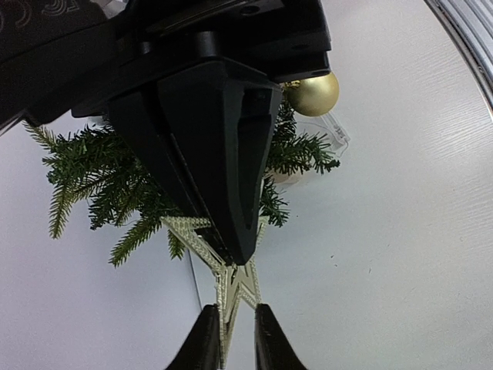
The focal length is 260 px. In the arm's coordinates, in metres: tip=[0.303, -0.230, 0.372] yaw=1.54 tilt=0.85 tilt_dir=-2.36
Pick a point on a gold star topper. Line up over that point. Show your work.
Gold star topper: at (236, 281)
Spot straight below the gripper: (384, 230)
Offset right in the image ≈ -0.012 m
Offset up in the image ≈ 0.009 m, after correcting for the viewing angle (in raw pixels, the point is below the landing spot)
Image right, in the arm's axes = (cos(yaw), sin(yaw)) = (cos(1.54), sin(1.54)) = (0.031, 1.000)
Image up, in the arm's axes = (-sin(yaw), cos(yaw)) = (-1.000, 0.031)
Move = offset right × image right + offset up × image up = -0.012 × (0.031, 1.000) + 0.009 × (-1.000, 0.031) = (-0.009, -0.012) m
Goal = tip + move = (0.303, -0.230) + (-0.009, -0.012) = (0.294, -0.242) m
Length of the move = √((-0.009)² + (-0.012)²) = 0.015 m
Already lined up (within 0.02 m)? 0.015 < 0.02, so yes
